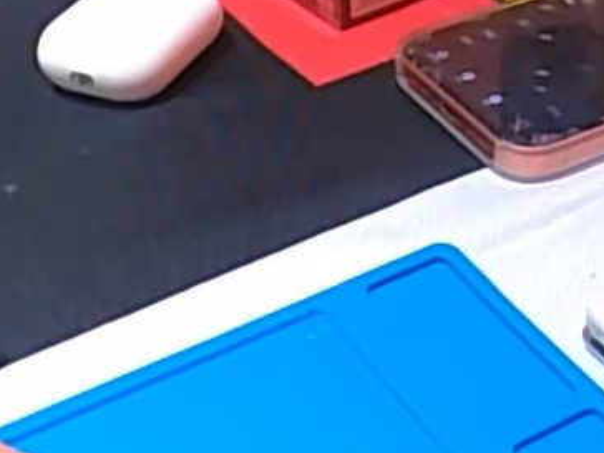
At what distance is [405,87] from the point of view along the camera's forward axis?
1.262ft

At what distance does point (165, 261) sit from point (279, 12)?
0.146 metres

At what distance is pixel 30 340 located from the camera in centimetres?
30.1

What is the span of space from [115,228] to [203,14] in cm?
9.8

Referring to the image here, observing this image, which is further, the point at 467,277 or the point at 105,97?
the point at 105,97

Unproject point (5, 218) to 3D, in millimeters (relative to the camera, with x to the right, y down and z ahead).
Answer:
(-86, -2, 348)

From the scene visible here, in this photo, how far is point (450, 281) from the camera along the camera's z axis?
304mm

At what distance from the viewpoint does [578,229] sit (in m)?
0.324

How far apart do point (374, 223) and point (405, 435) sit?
0.079 meters

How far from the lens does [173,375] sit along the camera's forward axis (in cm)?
28.6

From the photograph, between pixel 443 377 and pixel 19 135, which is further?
pixel 19 135

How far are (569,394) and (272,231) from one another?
0.100m

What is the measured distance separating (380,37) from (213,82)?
0.214 ft

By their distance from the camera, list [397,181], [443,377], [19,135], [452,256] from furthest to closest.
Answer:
1. [19,135]
2. [397,181]
3. [452,256]
4. [443,377]

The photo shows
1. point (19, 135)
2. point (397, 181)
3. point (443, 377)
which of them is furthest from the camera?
point (19, 135)

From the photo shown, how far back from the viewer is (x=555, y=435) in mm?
263

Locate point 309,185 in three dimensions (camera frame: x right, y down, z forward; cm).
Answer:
(0.2, -1.2, 34.6)

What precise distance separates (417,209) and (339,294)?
0.151 ft

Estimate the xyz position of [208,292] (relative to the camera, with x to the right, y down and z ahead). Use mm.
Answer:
(-25, 18, 316)

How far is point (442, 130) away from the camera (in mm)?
363

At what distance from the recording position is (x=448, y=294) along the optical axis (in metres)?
0.299

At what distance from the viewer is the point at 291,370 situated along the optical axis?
0.934ft

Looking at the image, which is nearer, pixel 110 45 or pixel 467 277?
pixel 467 277
